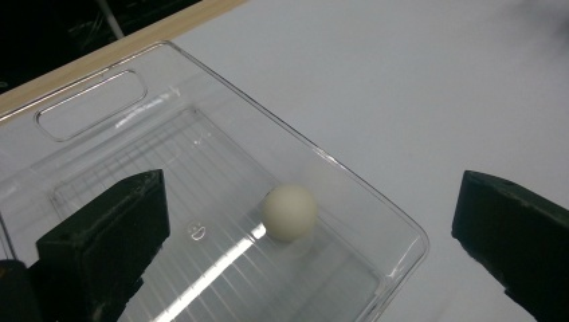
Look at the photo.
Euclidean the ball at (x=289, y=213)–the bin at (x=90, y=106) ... 26.5 cm.
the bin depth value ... 32.1 cm.
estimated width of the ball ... 4.1 cm.
